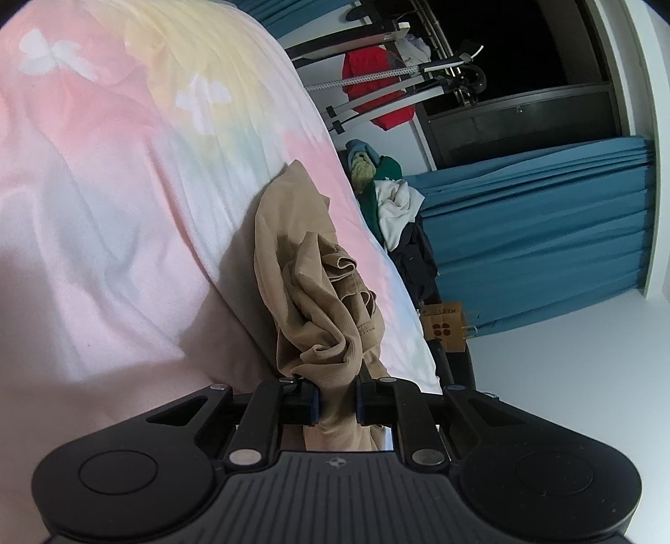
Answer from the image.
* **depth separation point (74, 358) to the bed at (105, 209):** 2.7 cm
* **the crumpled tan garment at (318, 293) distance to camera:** 15.7 cm
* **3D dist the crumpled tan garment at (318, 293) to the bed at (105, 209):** 12.6 cm
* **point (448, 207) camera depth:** 166.3 cm
